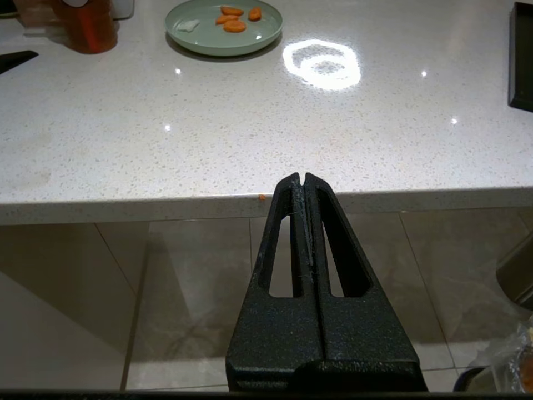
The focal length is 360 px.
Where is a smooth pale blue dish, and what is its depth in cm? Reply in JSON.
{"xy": [207, 40], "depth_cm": 59.3}
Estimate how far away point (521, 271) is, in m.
1.19
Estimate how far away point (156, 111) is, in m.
0.47
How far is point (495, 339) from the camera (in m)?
1.15
